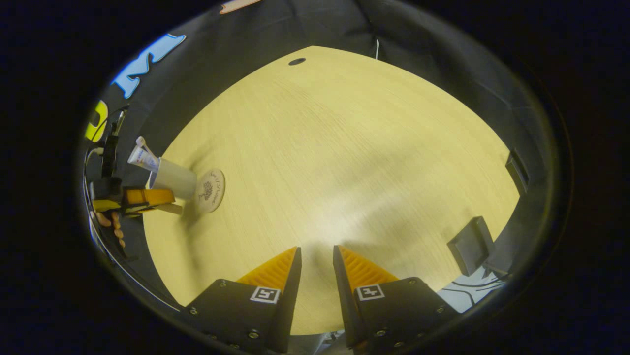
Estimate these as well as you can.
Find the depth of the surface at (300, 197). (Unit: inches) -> 8.1 inches
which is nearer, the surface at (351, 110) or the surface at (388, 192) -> the surface at (388, 192)
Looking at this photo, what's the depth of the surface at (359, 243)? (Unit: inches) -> 6.5 inches
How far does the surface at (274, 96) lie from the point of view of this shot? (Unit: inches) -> 11.8 inches
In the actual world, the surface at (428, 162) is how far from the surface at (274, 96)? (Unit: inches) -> 13.1 inches
